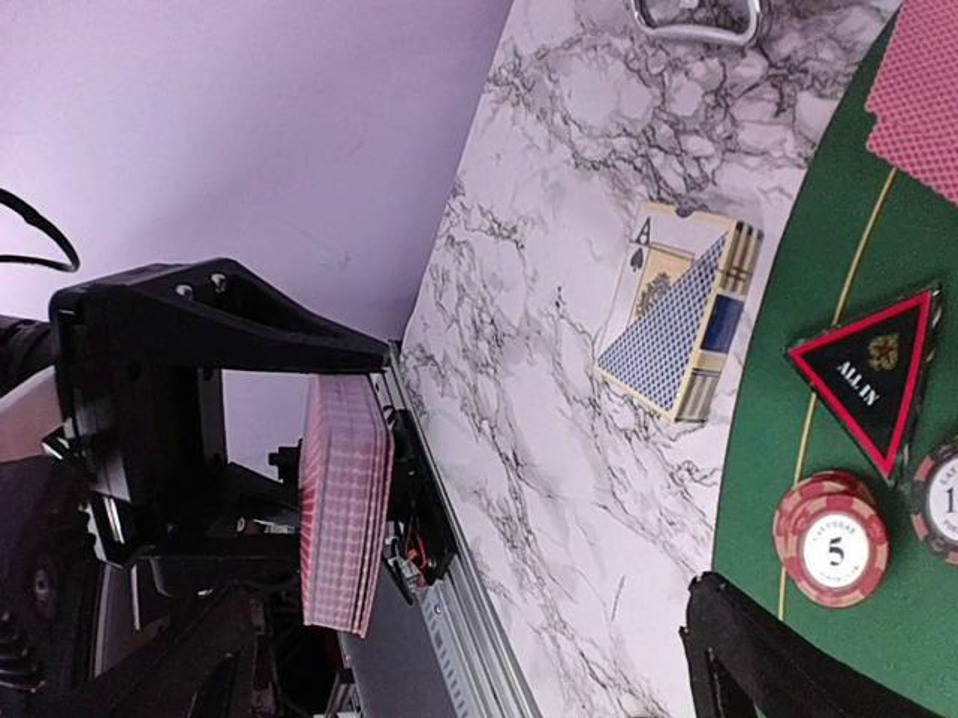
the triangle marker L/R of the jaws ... Right.
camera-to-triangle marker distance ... 13.8 cm.
